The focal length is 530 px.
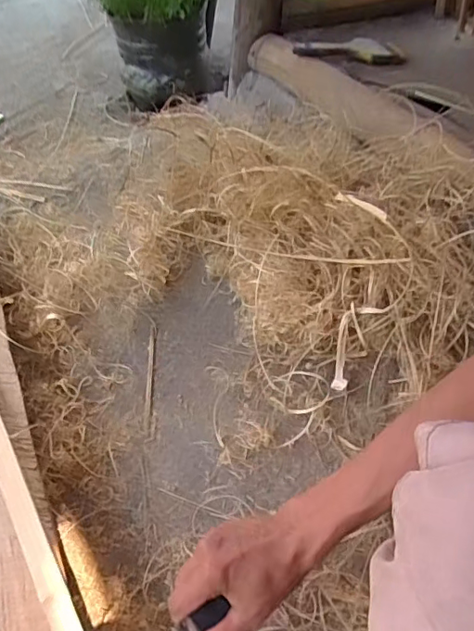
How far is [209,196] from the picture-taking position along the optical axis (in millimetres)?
926

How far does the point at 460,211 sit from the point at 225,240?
1.189 feet

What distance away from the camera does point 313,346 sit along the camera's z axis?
73.4cm

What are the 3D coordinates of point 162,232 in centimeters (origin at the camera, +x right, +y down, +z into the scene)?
(-13.2, -14.5, 95.0)

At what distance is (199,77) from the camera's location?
55.79 inches

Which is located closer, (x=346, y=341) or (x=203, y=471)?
(x=203, y=471)

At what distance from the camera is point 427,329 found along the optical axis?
2.326 ft

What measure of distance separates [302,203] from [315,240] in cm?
6.0

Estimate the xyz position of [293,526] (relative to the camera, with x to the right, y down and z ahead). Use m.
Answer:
(0.048, 0.181, 0.447)

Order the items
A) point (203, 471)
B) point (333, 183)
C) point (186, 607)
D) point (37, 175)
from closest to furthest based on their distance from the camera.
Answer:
point (186, 607)
point (203, 471)
point (333, 183)
point (37, 175)

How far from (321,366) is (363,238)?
0.19 metres

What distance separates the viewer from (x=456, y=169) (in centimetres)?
78.4

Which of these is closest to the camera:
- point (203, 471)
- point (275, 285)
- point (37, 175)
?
point (203, 471)

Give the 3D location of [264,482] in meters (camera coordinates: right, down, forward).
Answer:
(0.034, 0.206, 0.645)

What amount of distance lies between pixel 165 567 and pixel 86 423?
0.21 m

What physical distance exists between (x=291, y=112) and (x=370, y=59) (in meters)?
0.22

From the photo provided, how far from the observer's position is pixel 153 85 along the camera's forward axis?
1.32m

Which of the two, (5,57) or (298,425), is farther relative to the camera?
(5,57)

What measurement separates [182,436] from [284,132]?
56.4cm

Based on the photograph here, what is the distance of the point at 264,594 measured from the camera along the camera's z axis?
422 millimetres

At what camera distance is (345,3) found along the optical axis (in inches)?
46.85

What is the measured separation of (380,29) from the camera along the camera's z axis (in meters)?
1.18

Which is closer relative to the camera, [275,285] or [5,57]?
[275,285]
